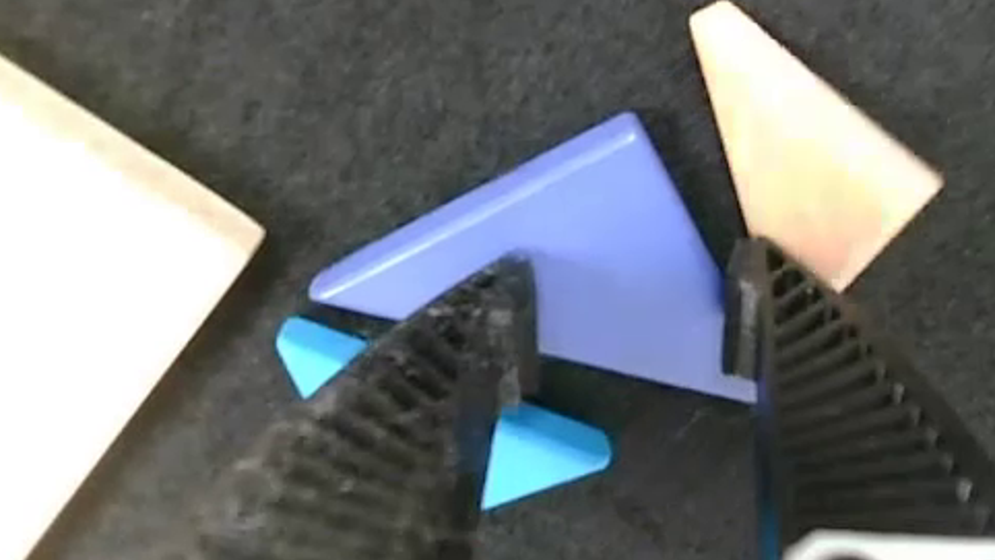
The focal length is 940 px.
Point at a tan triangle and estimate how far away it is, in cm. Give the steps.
Position in the image: (806, 141)
Opposite edges: (737, 197), (830, 84)
Span in pixels = √((830 - 737)² + (197 - 84)²) = 146 px
Physical span ≈ 2.0 cm
Distance = focal length · physical span / span in pixels = 940 · 2.0 / 146 = 12.9 cm
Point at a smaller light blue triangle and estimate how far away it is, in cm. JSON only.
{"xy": [535, 447], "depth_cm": 13.1}
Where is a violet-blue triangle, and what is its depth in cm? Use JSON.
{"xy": [566, 244], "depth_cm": 12.5}
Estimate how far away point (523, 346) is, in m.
0.119
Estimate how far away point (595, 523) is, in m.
0.146
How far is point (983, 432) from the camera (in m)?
0.149
